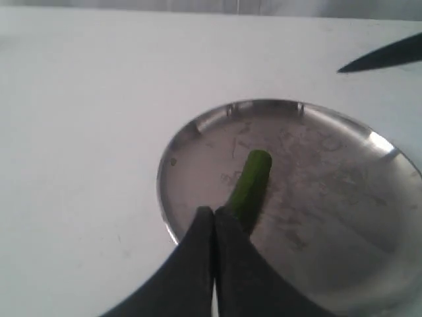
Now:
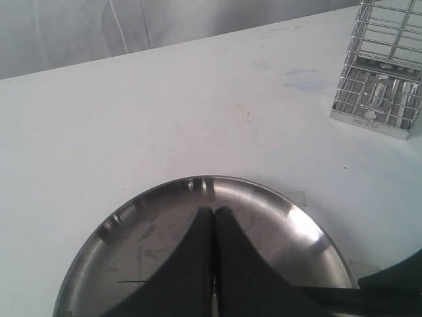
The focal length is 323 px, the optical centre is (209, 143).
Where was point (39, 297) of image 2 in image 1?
[149, 148]
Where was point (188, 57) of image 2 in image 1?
[294, 29]
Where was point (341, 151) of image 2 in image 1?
out of view
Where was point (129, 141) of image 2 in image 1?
[233, 73]
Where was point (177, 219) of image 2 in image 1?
[269, 128]
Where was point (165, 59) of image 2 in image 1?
[272, 27]
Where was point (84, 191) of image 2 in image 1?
[191, 96]
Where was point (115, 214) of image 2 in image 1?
[217, 111]
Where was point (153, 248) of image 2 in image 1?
[246, 141]
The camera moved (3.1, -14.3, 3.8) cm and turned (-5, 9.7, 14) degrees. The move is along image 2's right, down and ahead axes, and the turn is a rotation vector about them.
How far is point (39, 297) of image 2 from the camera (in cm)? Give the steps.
In image 1: (149, 148)
Lens distortion: small
Without the rotation = (149, 148) rotated by (5, -9.7, -14) degrees = (90, 142)
Shift in y = 142 − 297 = -155 px
Pixels from centre = 142 − 143 = -1 px
Depth = (focal length × move down − pixels from centre × move ahead) / shift = (323 × (-14.3) − (-1) × 3.8) / (-155) = (-4618.9 − (-3.8)) / (-155) = -4615.1 / (-155) = 29.8 cm
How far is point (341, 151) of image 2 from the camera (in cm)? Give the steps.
In image 1: out of view, so can't triangulate
Depth by eye ≈ 41.5 cm
